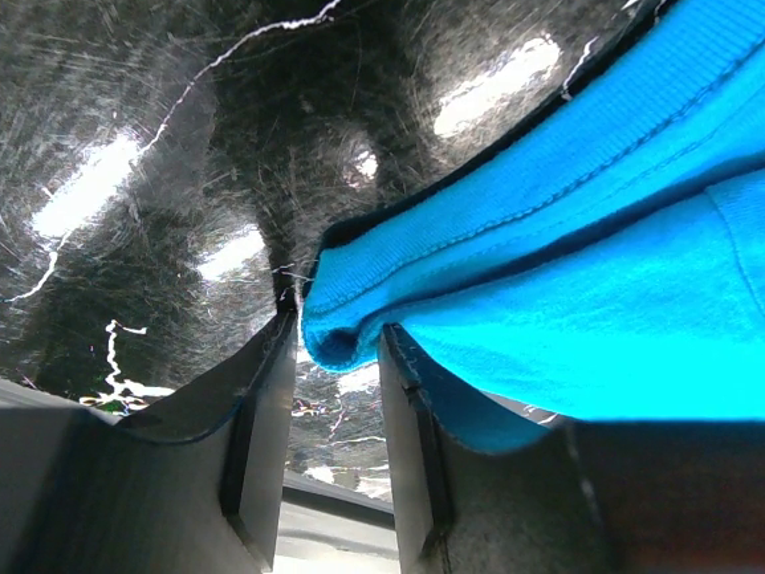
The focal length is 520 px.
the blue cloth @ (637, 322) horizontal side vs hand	Right.
